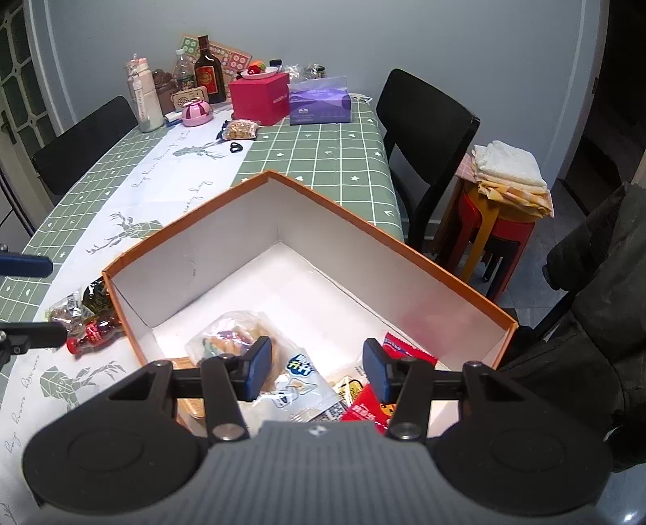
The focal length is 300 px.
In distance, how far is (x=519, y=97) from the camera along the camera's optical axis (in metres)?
0.773

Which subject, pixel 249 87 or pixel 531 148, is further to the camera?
pixel 531 148

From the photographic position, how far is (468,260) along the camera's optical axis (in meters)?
0.916

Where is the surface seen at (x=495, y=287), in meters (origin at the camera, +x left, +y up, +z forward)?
(-0.657, -0.059, 0.990)

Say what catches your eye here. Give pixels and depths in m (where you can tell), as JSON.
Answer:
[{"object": "small red bottle", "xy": [95, 331], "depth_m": 0.286}, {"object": "red box", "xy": [261, 99], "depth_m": 0.629}, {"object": "purple tissue pack", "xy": [321, 101], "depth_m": 0.630}, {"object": "red packet", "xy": [370, 408], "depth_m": 0.211}, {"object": "dark jacket", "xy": [598, 291]}]

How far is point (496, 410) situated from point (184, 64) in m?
1.139

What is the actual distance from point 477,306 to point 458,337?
49mm

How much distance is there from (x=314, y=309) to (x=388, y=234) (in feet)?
0.437

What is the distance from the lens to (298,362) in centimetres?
23.7

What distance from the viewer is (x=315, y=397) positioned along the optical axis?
203 mm

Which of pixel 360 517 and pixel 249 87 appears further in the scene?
pixel 249 87

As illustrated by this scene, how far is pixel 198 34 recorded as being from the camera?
0.700m

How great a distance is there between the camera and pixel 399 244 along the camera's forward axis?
240 mm

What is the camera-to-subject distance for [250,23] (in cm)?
68.7

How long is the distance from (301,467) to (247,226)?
12.89 inches

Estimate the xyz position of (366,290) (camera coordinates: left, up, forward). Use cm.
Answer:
(-5.0, -2.0, 31.6)

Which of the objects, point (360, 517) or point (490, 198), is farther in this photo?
point (490, 198)

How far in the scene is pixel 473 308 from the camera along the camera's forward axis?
0.213 m
